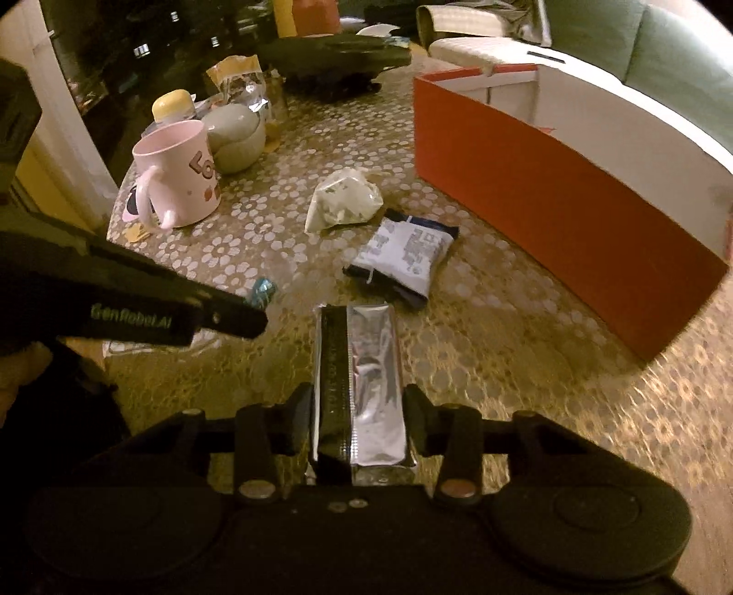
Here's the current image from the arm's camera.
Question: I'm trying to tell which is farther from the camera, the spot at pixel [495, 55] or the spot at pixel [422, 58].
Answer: spot at pixel [495, 55]

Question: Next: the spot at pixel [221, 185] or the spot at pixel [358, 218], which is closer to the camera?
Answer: spot at pixel [358, 218]

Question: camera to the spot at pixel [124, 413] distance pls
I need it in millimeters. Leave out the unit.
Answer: 206

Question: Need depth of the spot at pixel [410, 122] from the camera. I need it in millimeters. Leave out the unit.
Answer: 417

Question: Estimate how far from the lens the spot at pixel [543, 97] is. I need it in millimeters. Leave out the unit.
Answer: 320

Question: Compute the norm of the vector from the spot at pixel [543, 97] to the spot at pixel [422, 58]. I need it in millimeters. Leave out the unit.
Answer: 505

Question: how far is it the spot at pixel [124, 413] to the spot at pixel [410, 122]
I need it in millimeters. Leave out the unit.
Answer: 471

